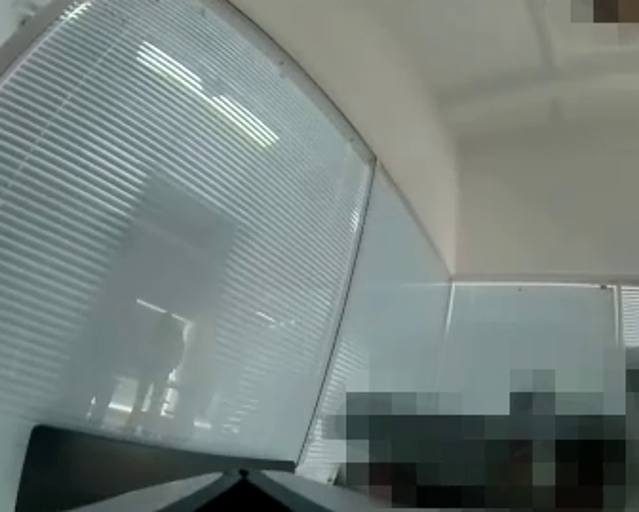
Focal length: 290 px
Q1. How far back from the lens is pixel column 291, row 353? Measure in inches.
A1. 32.1 in

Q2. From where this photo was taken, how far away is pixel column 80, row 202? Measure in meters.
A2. 0.452 m

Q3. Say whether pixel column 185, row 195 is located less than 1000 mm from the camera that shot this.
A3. yep

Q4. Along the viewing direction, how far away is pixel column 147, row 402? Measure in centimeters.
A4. 47.0 cm

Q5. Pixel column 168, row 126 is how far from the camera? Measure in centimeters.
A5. 62.7 cm

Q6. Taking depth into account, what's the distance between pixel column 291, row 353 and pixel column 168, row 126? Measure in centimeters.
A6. 69.2 cm

